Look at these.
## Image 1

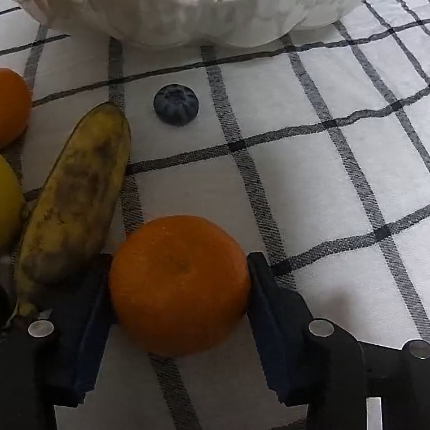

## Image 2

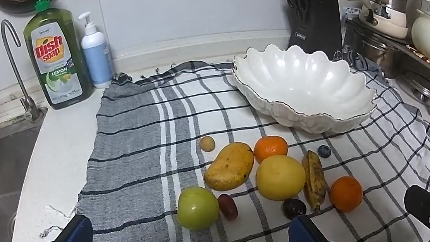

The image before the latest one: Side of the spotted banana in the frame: left.
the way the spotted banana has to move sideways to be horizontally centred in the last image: left.
